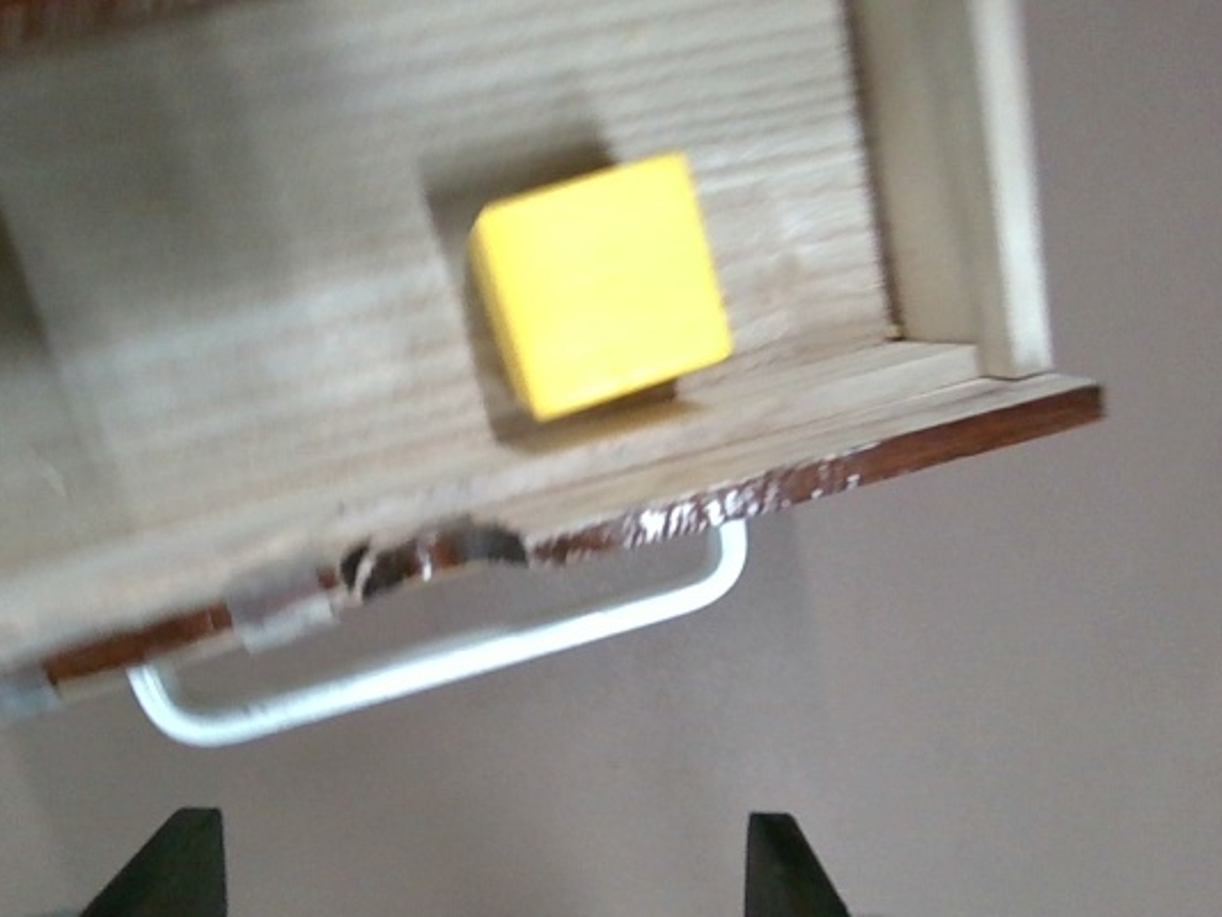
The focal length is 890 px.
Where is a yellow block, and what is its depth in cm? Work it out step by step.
Position in the image: (592, 267)
Endpoints: (570, 182), (632, 390)
Size in pixels = √((632 - 570)² + (390 - 182)²) = 217 px
Actual size ≈ 4.9 cm
Distance = focal length × actual size / size in pixels = 890 × 4.9 / 217 = 20.1 cm
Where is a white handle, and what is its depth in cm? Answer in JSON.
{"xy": [475, 652], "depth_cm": 26.1}
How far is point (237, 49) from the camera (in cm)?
22.8
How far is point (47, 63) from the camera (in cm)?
22.4
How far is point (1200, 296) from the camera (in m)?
0.41
